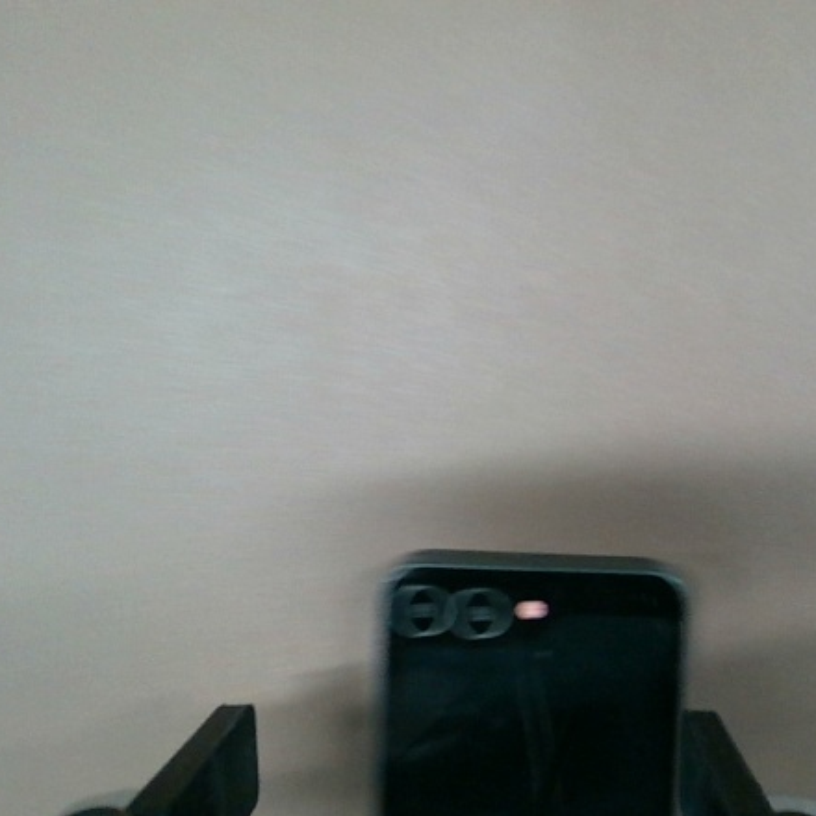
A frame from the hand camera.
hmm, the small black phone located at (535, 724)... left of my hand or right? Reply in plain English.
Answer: For alignment with the small black phone located at (535, 724), the direction of travel is right.
